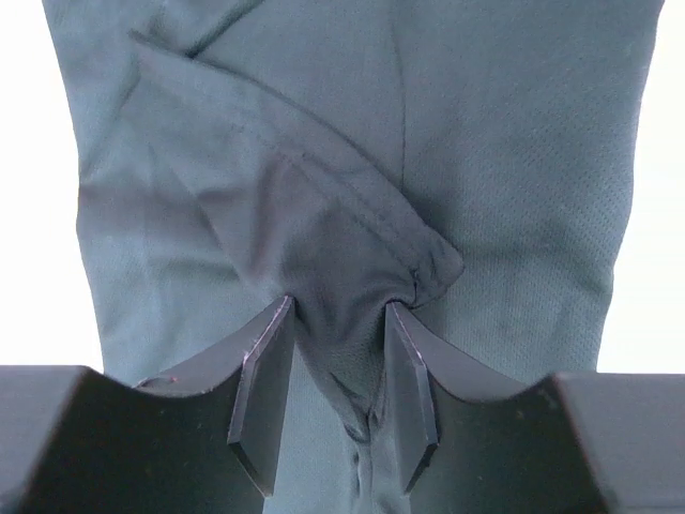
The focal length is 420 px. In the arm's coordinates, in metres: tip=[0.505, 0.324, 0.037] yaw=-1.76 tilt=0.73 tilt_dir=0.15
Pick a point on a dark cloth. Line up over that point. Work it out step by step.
Dark cloth: at (350, 155)
Where the gripper would land: (336, 306)
Gap right in the image ≈ 0.003 m
Gap up in the image ≈ 0.053 m
Image right, in the arm's axes = (cos(yaw), sin(yaw)) = (cos(-1.76), sin(-1.76)) = (-0.188, -0.982)
Image up, in the arm's axes = (-sin(yaw), cos(yaw)) = (0.982, -0.188)
Move = gap right × image right + gap up × image up = 0.003 × (-0.188, -0.982) + 0.053 × (0.982, -0.188) = (0.051, -0.013) m
New position = tip + move = (0.505, 0.324) + (0.051, -0.013) = (0.556, 0.311) m
Distance to move = √(0.051² + (-0.013)²) = 0.053 m
Lined up before the move (within 0.02 m)? 0.053 ≥ 0.02, so no
